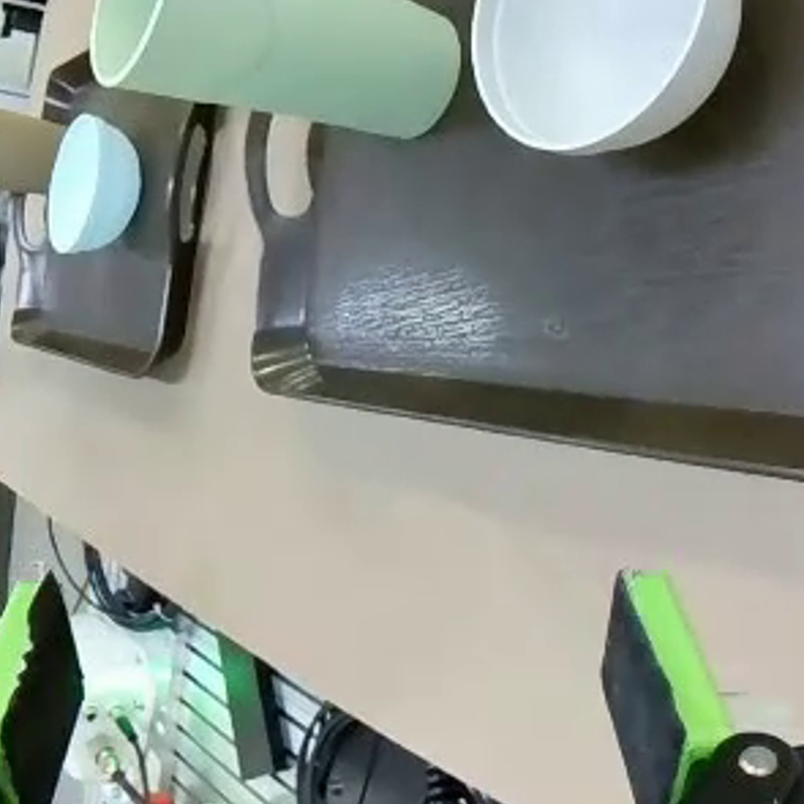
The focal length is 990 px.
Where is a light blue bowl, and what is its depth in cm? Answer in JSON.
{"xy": [99, 178], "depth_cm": 72.5}
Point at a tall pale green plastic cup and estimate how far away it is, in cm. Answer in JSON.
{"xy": [213, 14], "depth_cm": 38.3}
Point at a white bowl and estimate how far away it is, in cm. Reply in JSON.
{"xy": [606, 14], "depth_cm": 37.4}
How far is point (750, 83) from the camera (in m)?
0.328
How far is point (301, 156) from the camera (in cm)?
59.2
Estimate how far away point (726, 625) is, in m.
0.316
